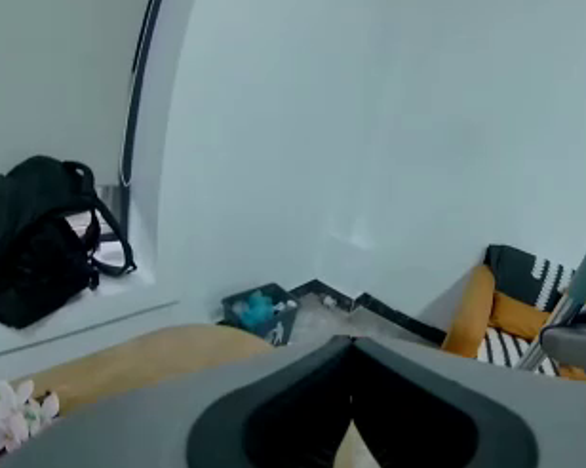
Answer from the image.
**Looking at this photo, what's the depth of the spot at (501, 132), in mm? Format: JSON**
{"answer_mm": 1016}

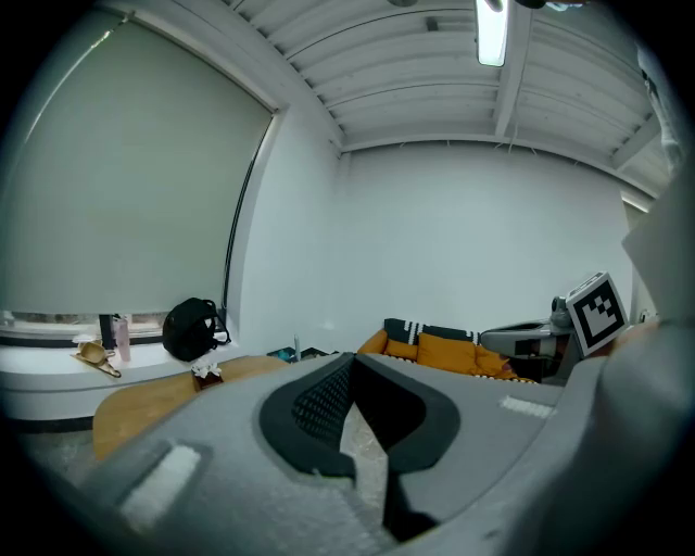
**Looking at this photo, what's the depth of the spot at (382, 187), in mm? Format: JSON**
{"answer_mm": 1763}

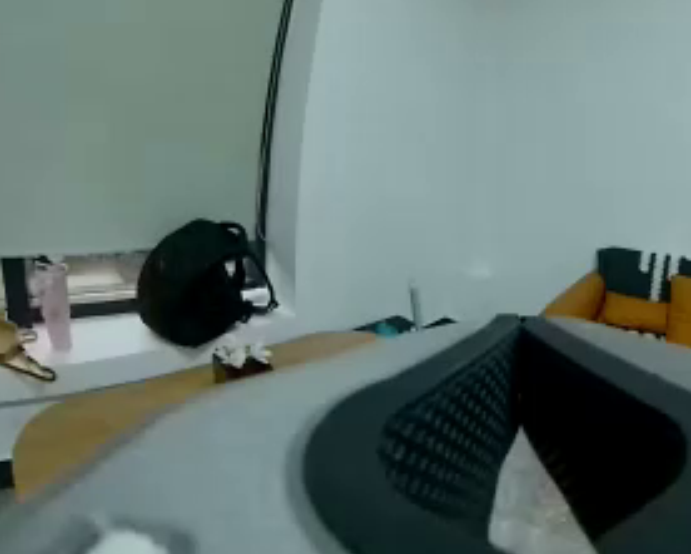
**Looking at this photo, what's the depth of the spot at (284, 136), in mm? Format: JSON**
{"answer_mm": 1492}

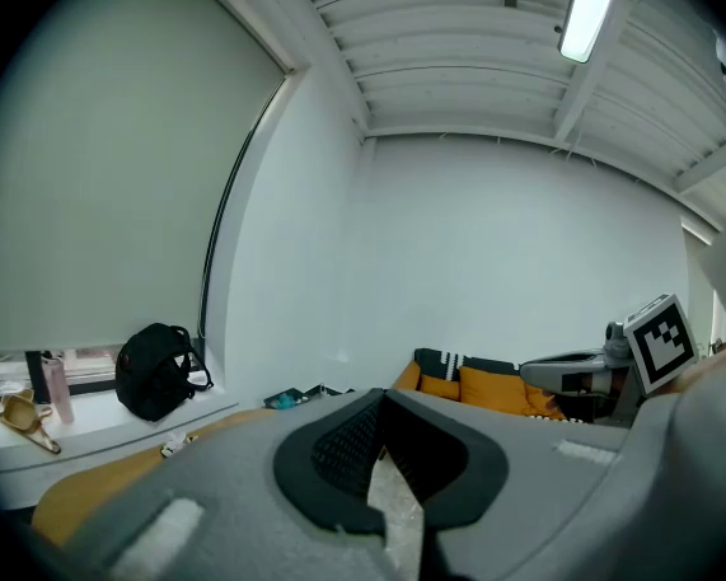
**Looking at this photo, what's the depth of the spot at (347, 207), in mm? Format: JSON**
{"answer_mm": 1768}

